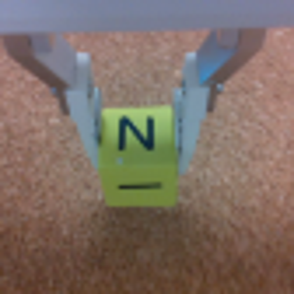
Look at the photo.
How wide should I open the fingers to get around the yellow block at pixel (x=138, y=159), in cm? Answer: 3.5 cm.
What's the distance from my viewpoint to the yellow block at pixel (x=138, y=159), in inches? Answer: 6.6 in.
